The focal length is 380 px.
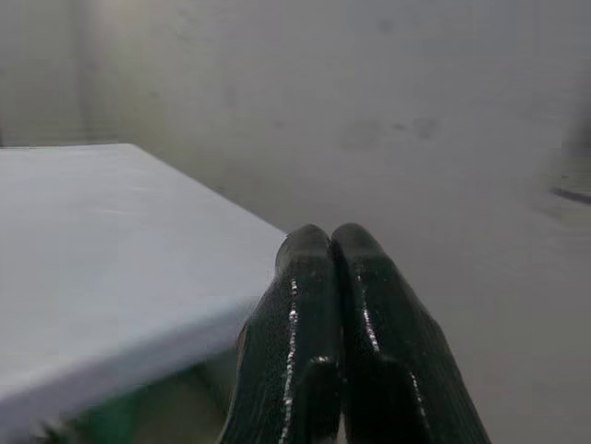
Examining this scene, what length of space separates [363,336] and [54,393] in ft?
0.79

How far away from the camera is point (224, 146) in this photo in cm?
82.0

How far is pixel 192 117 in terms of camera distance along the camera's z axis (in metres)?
0.88

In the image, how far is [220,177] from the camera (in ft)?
2.79

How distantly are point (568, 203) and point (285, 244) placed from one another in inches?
14.66

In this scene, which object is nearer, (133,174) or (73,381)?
(73,381)

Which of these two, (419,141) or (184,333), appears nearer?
(184,333)

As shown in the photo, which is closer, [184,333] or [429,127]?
[184,333]

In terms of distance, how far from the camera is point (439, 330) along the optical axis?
2.58 inches

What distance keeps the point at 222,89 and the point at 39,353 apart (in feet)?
2.12

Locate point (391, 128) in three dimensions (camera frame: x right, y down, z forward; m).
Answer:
(0.128, -0.117, 0.491)

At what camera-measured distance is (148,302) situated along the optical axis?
314mm

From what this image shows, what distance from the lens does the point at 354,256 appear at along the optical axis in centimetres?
7.5

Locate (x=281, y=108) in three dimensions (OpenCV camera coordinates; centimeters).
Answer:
(-2.4, -21.0, 72.9)

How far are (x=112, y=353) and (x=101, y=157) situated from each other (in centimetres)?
65.5

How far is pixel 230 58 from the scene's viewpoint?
763 millimetres

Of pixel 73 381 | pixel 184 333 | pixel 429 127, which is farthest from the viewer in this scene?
pixel 429 127

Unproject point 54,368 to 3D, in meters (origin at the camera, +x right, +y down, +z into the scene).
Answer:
(-0.153, 0.096, 0.243)

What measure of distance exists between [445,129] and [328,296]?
1.391ft

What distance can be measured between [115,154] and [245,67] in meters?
0.34

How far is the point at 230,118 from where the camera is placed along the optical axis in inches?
31.20

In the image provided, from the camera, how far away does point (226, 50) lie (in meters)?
0.77

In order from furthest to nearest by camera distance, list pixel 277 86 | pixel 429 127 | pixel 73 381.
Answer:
pixel 277 86
pixel 429 127
pixel 73 381
